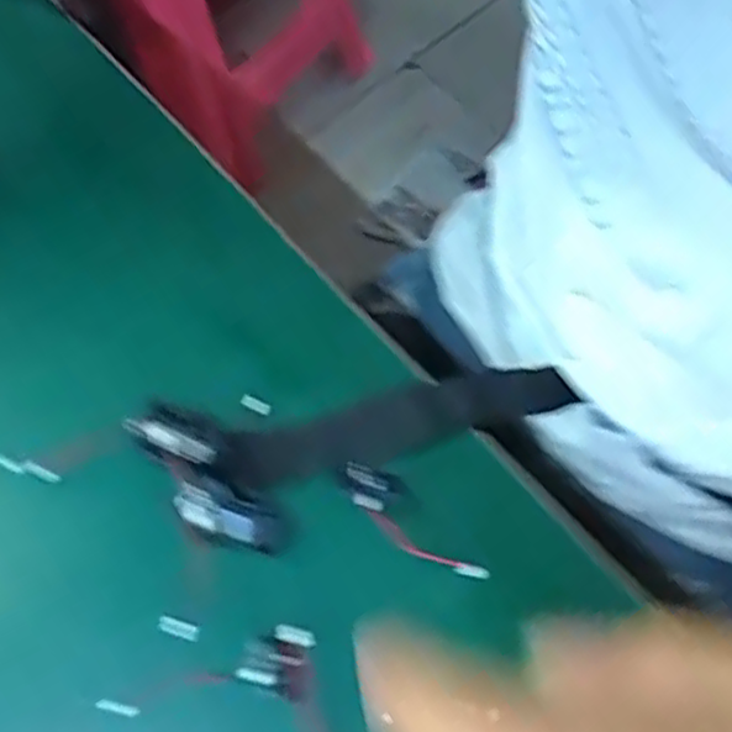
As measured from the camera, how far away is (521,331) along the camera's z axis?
0.453 metres

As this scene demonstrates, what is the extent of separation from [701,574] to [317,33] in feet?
3.483

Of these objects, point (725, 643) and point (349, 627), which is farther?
point (349, 627)

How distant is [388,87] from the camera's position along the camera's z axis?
1348 millimetres

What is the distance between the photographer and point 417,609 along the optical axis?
32.5cm

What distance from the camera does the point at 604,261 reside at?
38.5 cm

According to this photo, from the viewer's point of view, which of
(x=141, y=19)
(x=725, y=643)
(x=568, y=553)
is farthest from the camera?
(x=141, y=19)

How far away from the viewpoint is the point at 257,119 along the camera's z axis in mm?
1183

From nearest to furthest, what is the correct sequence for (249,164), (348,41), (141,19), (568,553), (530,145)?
(568,553) < (530,145) < (141,19) < (249,164) < (348,41)

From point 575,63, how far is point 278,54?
3.113 ft

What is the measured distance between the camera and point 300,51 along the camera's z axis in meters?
1.228

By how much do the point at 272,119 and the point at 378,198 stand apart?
187mm

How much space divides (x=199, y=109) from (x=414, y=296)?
698 mm

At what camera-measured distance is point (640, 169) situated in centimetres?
34.4

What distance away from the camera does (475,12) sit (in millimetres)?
1390

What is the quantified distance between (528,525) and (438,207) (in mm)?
993

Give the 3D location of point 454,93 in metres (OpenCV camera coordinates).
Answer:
(0.140, -0.427, 1.304)

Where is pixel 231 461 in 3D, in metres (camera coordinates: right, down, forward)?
(-0.055, 0.039, 0.345)

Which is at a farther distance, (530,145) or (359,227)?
(359,227)

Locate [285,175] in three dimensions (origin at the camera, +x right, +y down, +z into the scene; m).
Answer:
(-0.116, -0.277, 1.229)

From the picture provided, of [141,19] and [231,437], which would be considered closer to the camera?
[231,437]

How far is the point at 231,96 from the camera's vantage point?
114.6cm

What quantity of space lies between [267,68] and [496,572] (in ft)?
3.294
